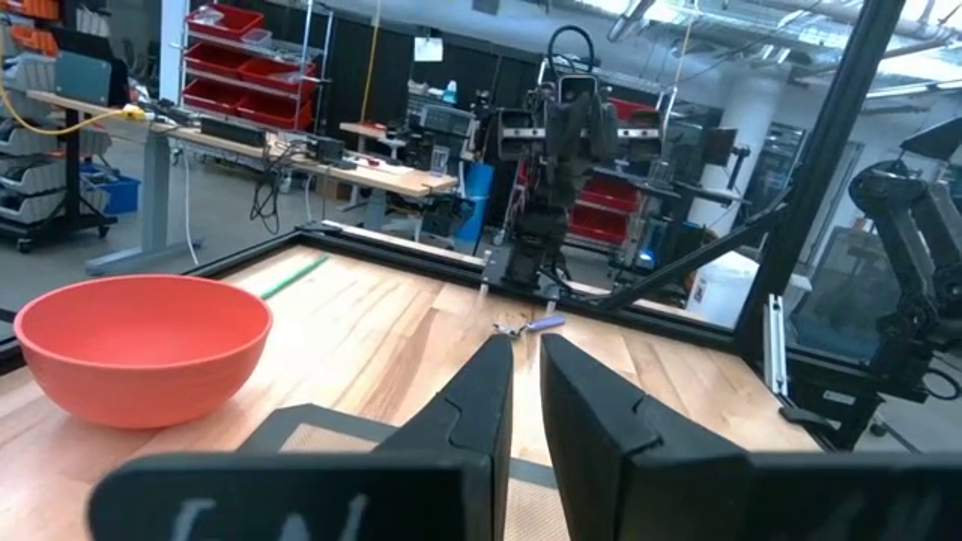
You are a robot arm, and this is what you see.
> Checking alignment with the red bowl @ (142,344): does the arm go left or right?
The red bowl @ (142,344) is positioned to the gripper's left.
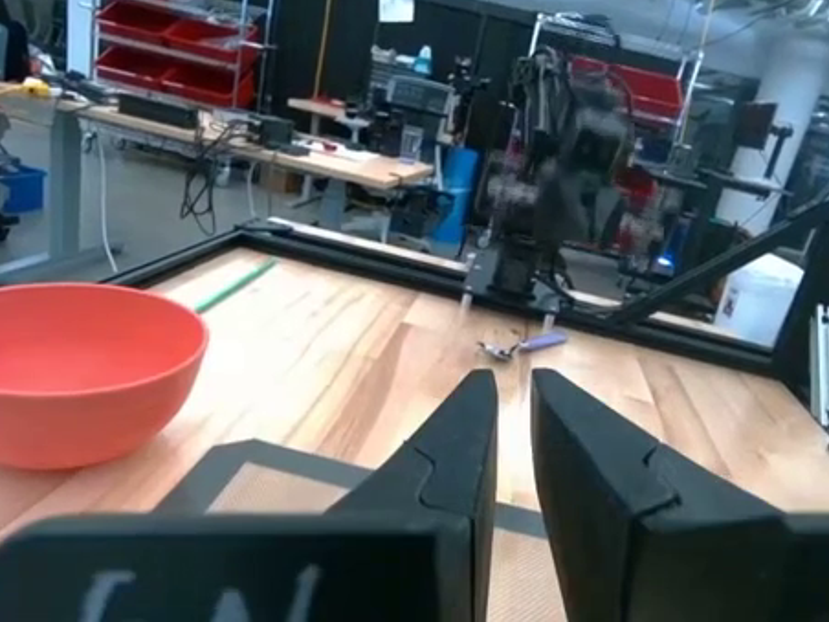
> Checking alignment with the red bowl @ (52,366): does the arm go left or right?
The red bowl @ (52,366) is positioned to the gripper's left.
